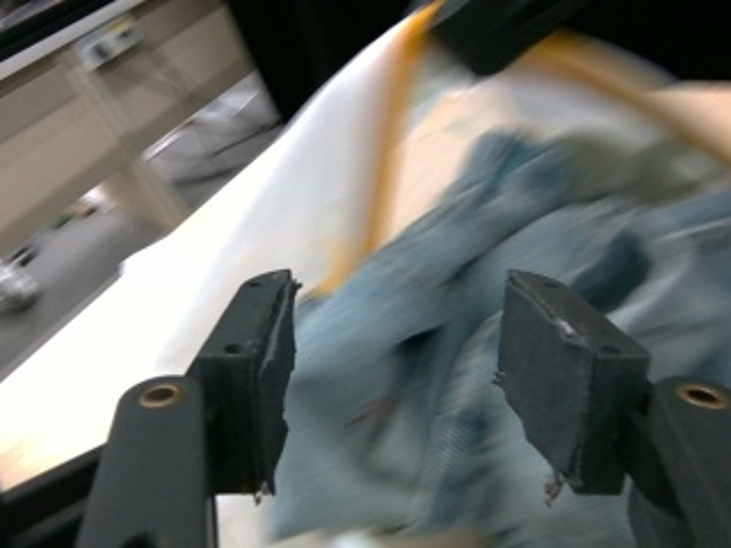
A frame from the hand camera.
how much further is pixel (69,78) than pixel (85,377) from the cam
Answer: The camera's distance to pixel (69,78) is greater than its distance to pixel (85,377) by 0.99 m.
I want to know how far pixel (99,172) is from the camera.
Answer: The camera's distance to pixel (99,172) comes out to 1.51 m.
Quick one: depth of pixel (702,391)?
Answer: Seen from the camera, pixel (702,391) lies at a depth of 0.06 m.
distance camera pixel (5,345)
Answer: The range from the camera to pixel (5,345) is 1.67 m.
